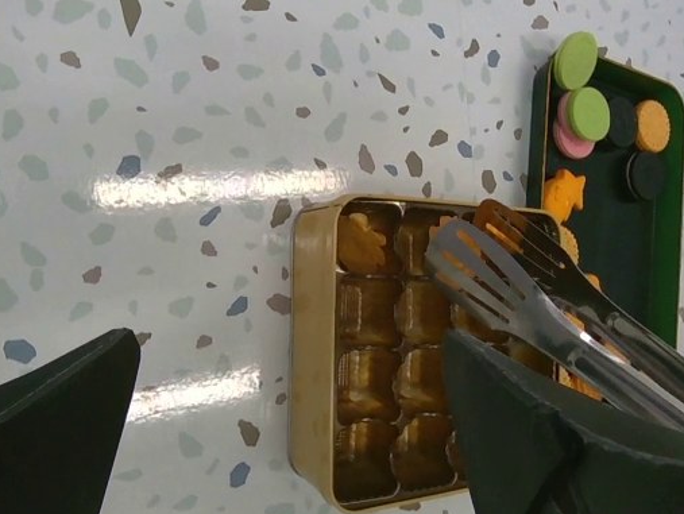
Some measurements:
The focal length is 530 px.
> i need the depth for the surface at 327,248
11.5 in
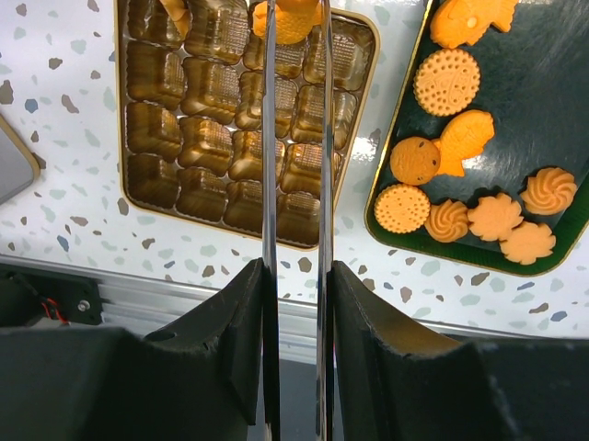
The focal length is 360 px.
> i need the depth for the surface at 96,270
16.9 in
